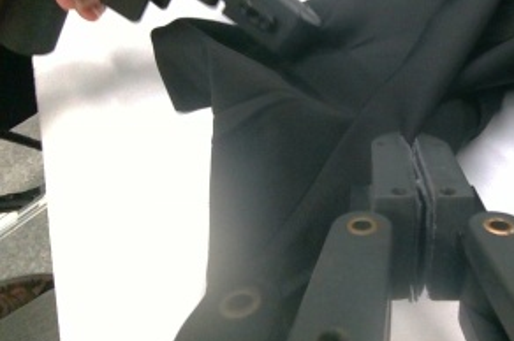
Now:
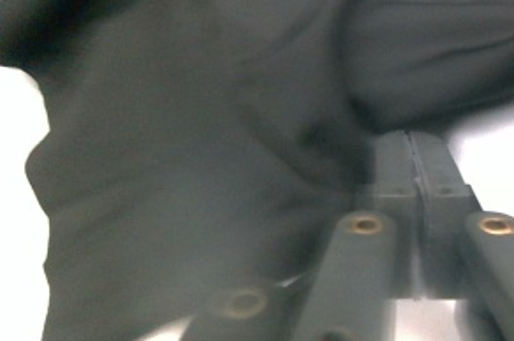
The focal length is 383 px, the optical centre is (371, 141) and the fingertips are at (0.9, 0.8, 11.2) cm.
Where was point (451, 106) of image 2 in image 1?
[466, 109]
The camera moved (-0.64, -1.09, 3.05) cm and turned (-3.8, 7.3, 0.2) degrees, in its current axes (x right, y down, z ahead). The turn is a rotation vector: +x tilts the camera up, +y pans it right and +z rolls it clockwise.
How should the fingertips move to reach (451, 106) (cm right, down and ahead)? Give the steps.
Match in image 1: (466, 109)
Lens distortion: small
Corrected for the turn = (466, 109) rotated by (3.8, -7.3, -0.2) degrees = (416, 84)
Shift in x = 416 - 451 = -35 px
Pixels from centre = 416 - 371 = 45 px
Depth = (focal length * move right - pixels from centre * move ahead) / shift = (383 * (-0.64) - 45 * 3.05) / (-35) = (-245.12 - 137.25) / (-35) = -382.37 / (-35) = 10.9 cm
Right of the camera = (x - centre x) * depth / focal length = (451 - 371) * 10.9 / 383 = 2.3 cm
Down from the camera = (y - centre y) * depth / focal length = (106 - 141) * 10.9 / 383 = -1.0 cm
From the fingertips = (right, down, depth) - fingertips = (2.3, -1.0, 10.9) - (0.9, 0.8, 11.2) = (1.4, -1.8, -0.3) cm
Between the fingers? no
